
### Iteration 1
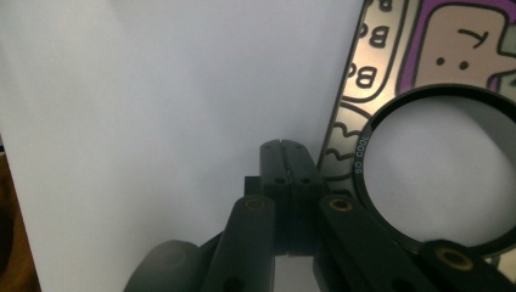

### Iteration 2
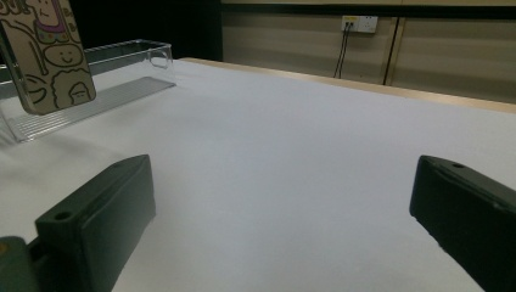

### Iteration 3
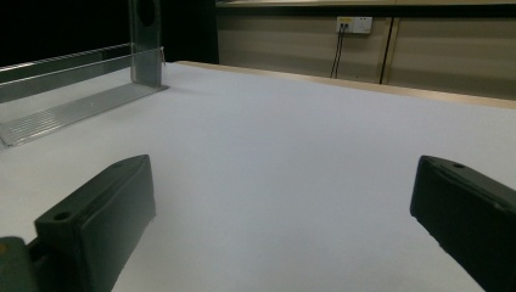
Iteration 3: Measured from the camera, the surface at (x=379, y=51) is 140.8 centimetres away.
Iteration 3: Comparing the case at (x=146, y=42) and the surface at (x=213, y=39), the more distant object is the surface at (x=213, y=39).
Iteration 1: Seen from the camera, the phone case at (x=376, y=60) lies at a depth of 9.7 centimetres.
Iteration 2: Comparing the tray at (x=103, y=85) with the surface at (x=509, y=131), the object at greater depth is the tray at (x=103, y=85).
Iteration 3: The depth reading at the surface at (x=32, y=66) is 38.4 centimetres.
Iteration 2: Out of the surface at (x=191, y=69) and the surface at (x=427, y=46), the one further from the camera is the surface at (x=427, y=46).
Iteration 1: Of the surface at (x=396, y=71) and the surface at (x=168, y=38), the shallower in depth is the surface at (x=396, y=71).
